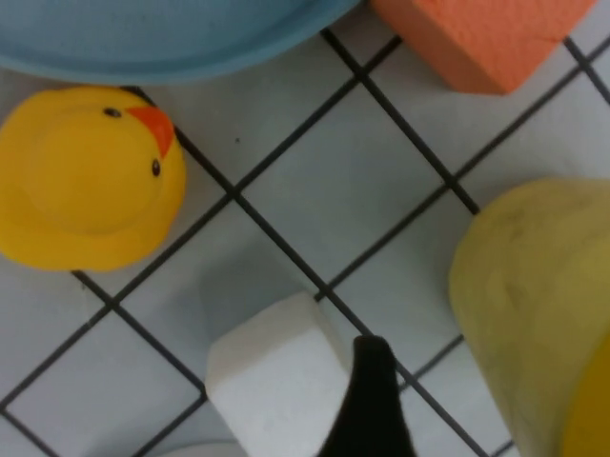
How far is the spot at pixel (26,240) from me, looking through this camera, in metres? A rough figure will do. 0.16 m
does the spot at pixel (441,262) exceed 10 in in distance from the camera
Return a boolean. false
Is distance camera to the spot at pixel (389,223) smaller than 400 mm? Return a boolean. true
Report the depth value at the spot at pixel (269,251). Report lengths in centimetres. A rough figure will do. 18 cm
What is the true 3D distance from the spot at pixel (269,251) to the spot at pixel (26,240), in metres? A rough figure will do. 0.07 m
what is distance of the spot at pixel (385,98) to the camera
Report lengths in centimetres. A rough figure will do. 18 cm
